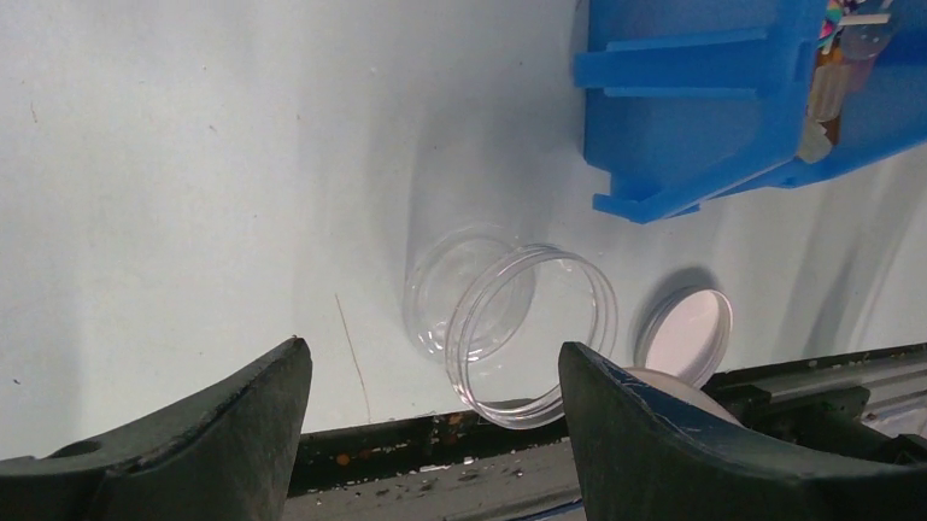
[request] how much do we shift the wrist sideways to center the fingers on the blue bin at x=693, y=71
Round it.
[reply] 4 inches to the right.
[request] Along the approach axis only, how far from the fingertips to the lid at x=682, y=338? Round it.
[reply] 5 inches.
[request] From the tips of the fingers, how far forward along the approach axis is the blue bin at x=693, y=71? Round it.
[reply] 4 inches.
